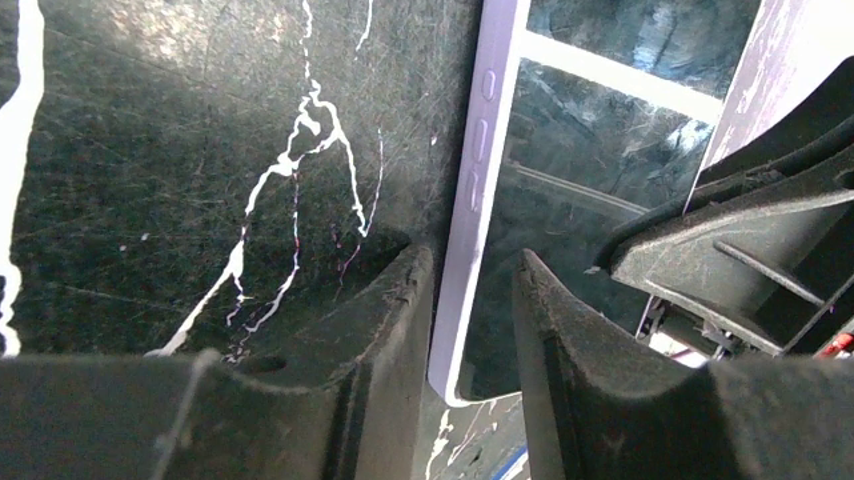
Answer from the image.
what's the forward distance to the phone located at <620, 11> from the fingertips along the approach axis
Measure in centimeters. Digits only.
3.4
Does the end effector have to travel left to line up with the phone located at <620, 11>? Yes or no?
No
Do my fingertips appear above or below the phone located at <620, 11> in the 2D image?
Below
